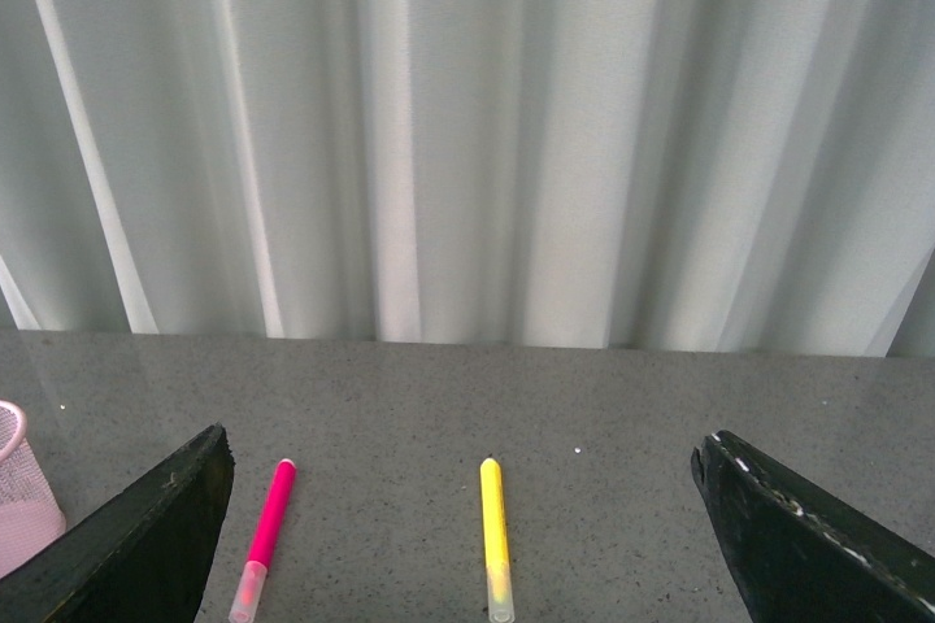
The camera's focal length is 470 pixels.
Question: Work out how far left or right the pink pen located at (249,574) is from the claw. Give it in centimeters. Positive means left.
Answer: +11.5

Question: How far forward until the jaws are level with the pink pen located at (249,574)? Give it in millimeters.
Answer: 107

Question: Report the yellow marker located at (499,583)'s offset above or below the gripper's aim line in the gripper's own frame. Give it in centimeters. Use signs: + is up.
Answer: -23.6

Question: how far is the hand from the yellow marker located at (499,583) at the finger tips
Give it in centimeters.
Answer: 26.3

